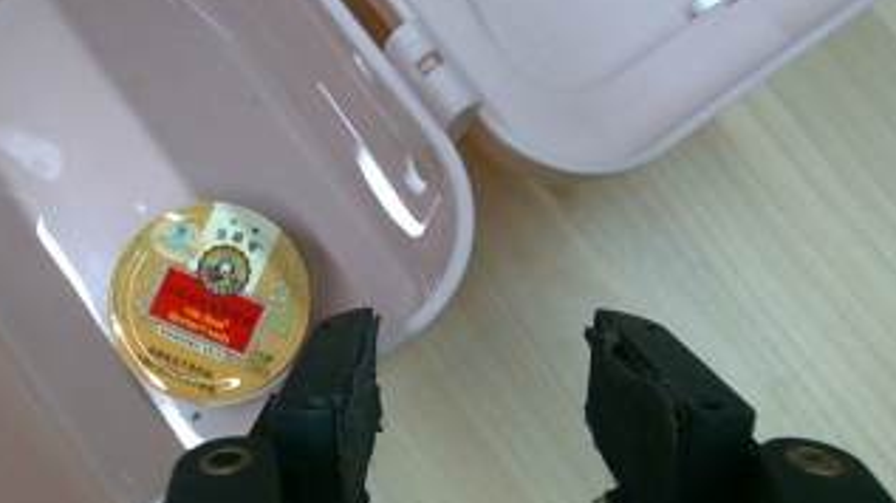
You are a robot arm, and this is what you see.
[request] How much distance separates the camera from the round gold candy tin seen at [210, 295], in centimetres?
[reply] 20.9 cm
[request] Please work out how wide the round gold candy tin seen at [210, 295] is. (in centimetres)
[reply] 6.8 cm
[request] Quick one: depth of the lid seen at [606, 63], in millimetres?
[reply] 148 mm
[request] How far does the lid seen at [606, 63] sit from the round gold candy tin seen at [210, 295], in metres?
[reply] 0.143 m
